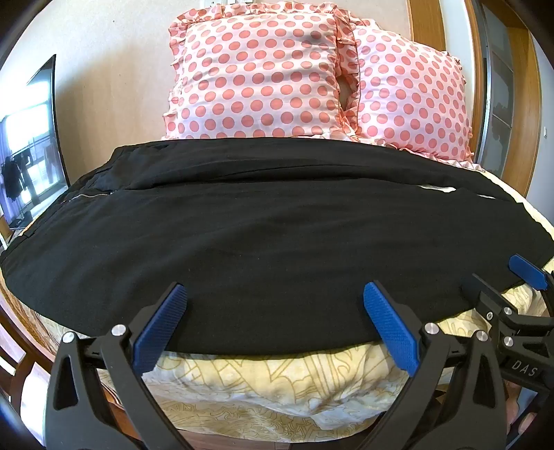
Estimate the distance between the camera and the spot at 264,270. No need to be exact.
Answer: 5in
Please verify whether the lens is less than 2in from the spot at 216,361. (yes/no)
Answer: No
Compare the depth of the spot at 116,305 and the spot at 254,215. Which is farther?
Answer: The spot at 254,215
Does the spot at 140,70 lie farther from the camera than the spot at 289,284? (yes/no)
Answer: Yes
